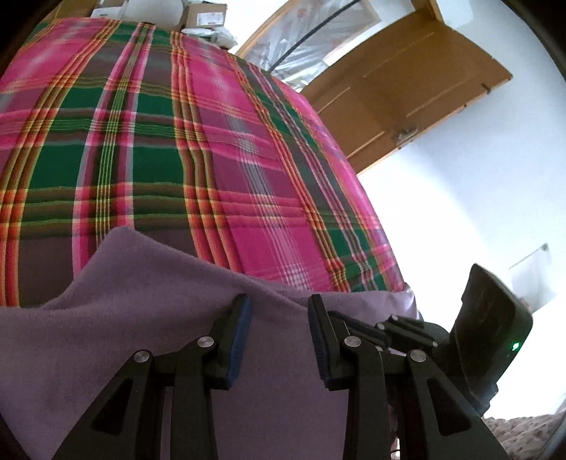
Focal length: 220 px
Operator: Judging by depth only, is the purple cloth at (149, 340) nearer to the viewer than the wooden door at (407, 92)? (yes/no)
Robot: Yes
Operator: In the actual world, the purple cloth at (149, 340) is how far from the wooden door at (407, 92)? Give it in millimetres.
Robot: 1639 mm
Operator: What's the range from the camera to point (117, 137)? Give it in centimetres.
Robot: 10.7 cm
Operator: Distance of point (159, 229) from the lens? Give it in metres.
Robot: 0.110 m
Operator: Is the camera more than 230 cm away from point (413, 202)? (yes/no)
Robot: No
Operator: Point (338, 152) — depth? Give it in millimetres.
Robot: 447 mm
